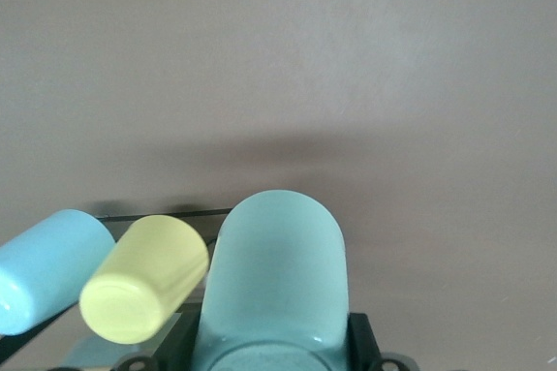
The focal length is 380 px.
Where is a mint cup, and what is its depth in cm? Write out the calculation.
Pixel: (272, 291)
Edge pixels: (201, 307), (348, 307)
Size in the image = 348 − 201 = 147 px
Actual size ≈ 5.4 cm
Depth = focal length × actual size / size in the image = 380 × 5.4 / 147 = 14.0 cm
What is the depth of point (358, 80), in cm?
35.7
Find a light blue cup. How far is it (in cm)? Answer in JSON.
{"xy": [43, 268], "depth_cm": 26.5}
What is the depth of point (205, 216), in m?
0.397
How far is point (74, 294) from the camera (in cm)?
28.4
